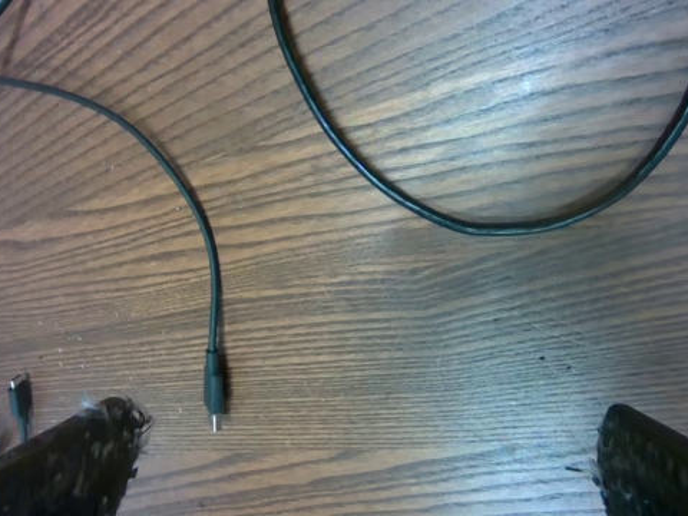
Not the pixel distance, the real one: how far is the spot at pixel [126, 112] from the spot at pixel [145, 109]?
a: 8.8 cm
b: 4.6 cm
c: 1.3 cm
d: 2.4 cm
c: 1.3 cm
Find the distance between the spot at pixel [72, 152] and the camera.
a: 12.4 cm
b: 18.3 cm
c: 27.0 cm
c: 27.0 cm
Estimate the distance that separates the spot at pixel [393, 128] and the spot at pixel [333, 136].
a: 2.7 cm
b: 4.1 cm
a: 2.7 cm
Using depth, how far is the spot at pixel [522, 359] from the spot at pixel [72, 152]?
a: 55.8 cm
b: 26.2 cm
b: 26.2 cm
Give me the range from the camera to the spot at pixel [522, 359].
a: 42.2 cm
b: 19.7 cm
c: 9.2 cm
d: 4.3 cm
b: 19.7 cm
